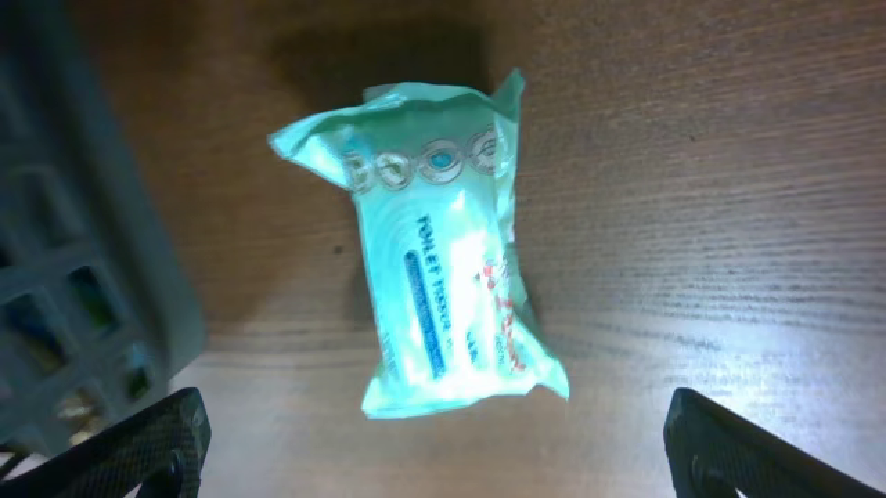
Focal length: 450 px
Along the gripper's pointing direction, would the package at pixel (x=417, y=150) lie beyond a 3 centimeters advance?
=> Yes
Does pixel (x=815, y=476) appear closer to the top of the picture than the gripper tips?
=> No
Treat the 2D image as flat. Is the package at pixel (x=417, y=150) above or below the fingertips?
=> Above
